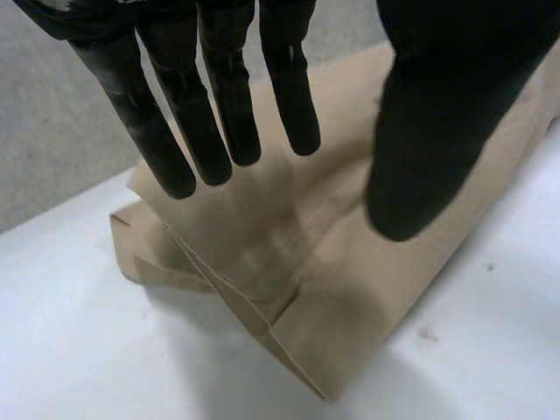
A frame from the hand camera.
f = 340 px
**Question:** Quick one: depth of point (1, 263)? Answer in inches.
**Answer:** 20.4 in

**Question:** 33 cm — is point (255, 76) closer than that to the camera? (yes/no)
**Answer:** no

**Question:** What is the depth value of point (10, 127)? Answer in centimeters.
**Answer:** 59.1 cm

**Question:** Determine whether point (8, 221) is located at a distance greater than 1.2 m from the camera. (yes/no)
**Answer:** no

